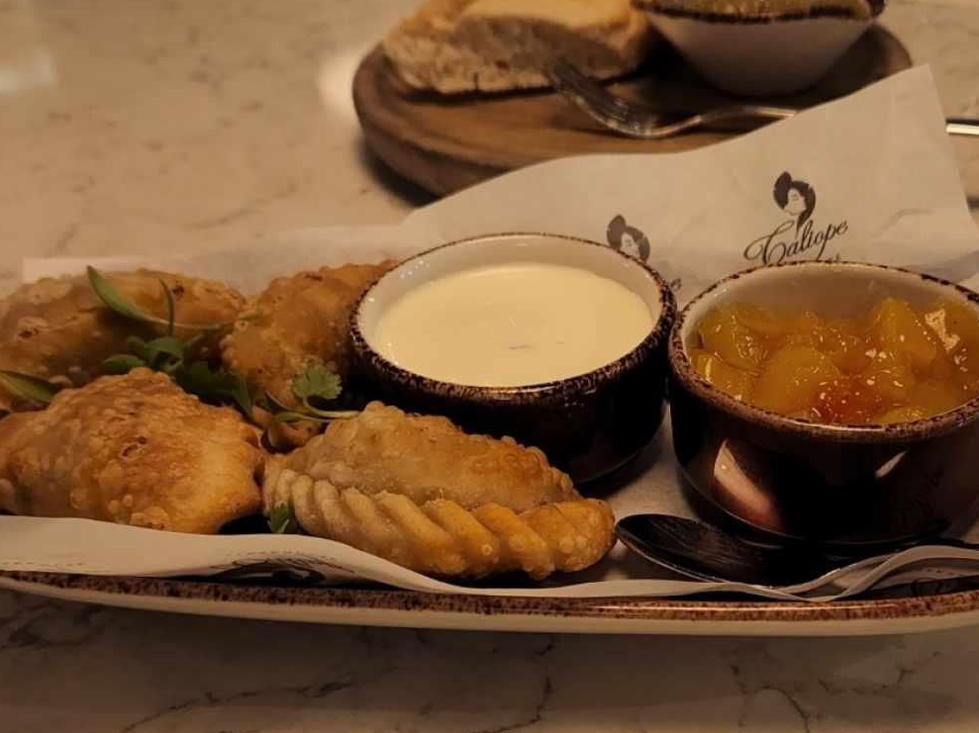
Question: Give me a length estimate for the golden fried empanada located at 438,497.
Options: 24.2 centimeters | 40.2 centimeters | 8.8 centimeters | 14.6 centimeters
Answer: 8.8 centimeters

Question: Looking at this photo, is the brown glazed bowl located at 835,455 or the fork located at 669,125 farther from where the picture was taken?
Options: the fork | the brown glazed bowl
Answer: the fork

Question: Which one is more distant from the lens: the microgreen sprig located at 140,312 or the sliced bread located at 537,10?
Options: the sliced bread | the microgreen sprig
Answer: the sliced bread

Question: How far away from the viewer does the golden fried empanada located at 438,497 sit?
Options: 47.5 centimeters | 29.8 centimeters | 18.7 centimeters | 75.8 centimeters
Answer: 47.5 centimeters

